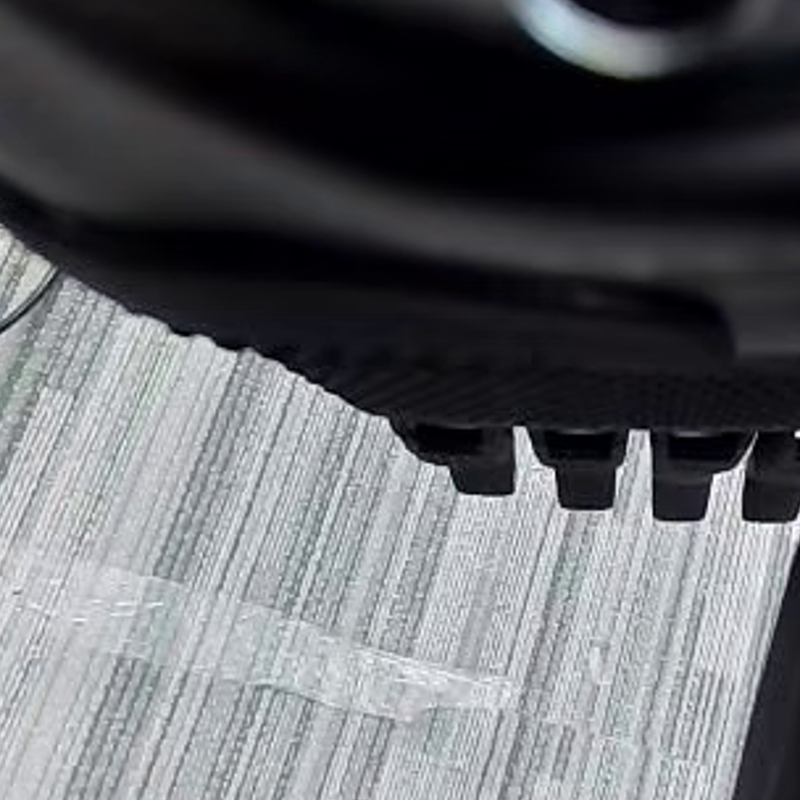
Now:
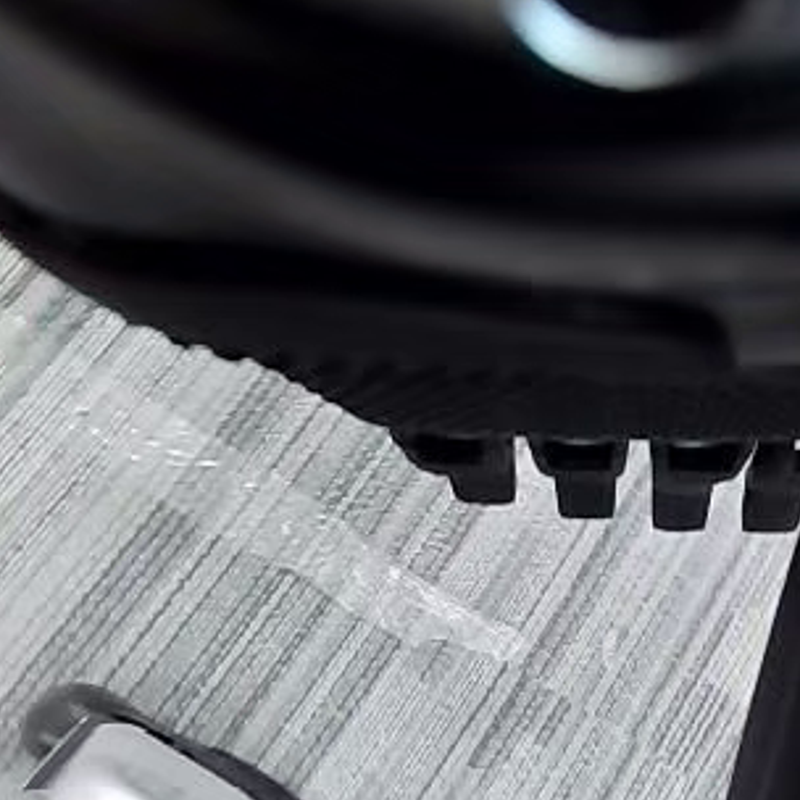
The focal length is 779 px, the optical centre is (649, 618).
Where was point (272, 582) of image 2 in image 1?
[252, 702]
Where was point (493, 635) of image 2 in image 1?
[481, 688]
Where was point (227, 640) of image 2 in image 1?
[226, 771]
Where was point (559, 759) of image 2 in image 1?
[579, 787]
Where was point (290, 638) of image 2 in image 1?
[286, 750]
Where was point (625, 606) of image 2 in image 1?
[599, 621]
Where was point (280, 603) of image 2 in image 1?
[266, 720]
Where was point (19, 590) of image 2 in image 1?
[7, 783]
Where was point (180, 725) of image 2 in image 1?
out of view
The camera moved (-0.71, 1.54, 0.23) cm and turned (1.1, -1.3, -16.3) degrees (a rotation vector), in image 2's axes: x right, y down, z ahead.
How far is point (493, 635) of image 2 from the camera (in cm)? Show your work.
In image 1: (481, 688)
Lens distortion: small
Corrected for the turn = (481, 688) rotated by (-1.1, 1.3, 16.3) degrees = (484, 655)
Disparity in y = 655 - 635 = 20 px
Pixels from centre = 655 - 618 = 37 px
Depth = (focal length * move down - pixels from centre * move ahead) / disparity = (779 * 1.54 - 37 * 0.23) / 20 = (1199.66 - 8.51) / 20 = 1191.15 / 20 = 59.6 cm
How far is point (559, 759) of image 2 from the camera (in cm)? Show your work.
In image 1: (579, 787)
Lens distortion: small
Corrected for the turn = (579, 787) rotated by (-1.1, 1.3, 16.3) degrees = (550, 778)
Disparity in y = 778 - 759 = 19 px
Pixels from centre = 778 - 618 = 160 px
Depth = (focal length * move down - pixels from centre * move ahead) / disparity = (779 * 1.54 - 160 * 0.23) / 19 = (1199.66 - 36.8) / 19 = 1162.86 / 19 = 61.2 cm
